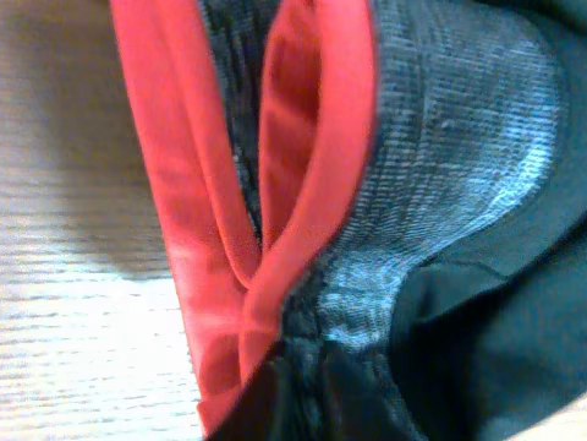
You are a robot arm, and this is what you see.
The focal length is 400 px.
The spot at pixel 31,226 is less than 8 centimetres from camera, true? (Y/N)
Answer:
N.
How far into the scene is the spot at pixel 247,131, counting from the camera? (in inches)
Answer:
3.7
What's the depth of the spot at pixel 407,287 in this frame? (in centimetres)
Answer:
11.0
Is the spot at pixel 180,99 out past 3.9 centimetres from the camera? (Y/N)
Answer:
Y.
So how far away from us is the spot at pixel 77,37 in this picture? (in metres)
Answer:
0.096
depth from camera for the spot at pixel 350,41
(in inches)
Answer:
2.4
